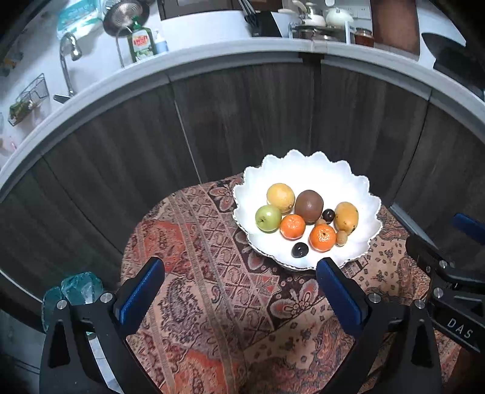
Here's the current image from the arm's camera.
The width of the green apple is 0.046 meters.
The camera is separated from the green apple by 0.321 meters.
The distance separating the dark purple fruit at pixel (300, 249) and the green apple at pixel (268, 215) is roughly 0.081 meters.
